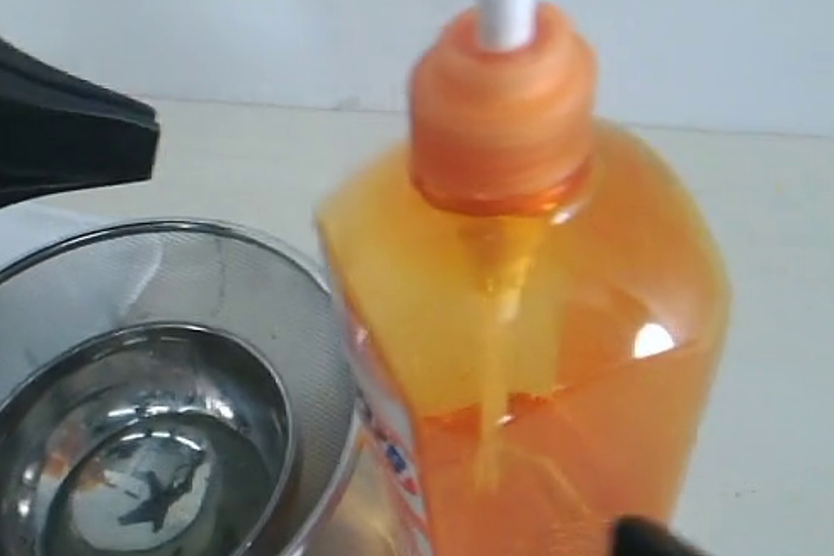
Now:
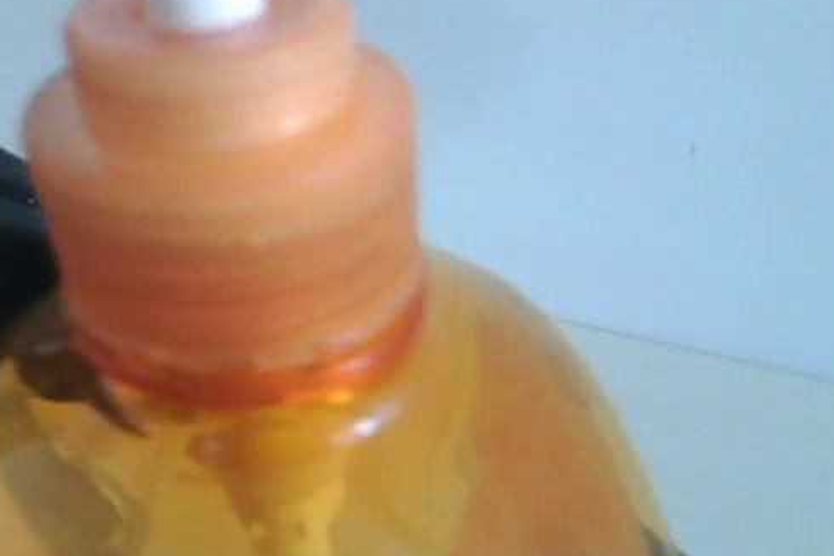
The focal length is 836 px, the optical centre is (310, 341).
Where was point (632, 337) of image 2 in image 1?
[688, 137]
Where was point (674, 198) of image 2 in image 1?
[717, 11]
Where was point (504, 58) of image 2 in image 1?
out of view
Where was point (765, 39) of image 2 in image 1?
out of view
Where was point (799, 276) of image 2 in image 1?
[828, 63]
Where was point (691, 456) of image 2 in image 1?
[747, 229]
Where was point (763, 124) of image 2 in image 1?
out of view
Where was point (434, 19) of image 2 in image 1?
out of view
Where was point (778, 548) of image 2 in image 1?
[821, 288]
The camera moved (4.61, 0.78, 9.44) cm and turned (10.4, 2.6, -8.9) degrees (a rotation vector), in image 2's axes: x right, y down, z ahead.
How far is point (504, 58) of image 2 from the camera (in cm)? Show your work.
In image 1: out of view, so can't triangulate
Depth by eye ≈ 36.2 cm
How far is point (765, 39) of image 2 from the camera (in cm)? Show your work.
In image 1: out of view, so can't triangulate
Depth by eye ≈ 31.4 cm
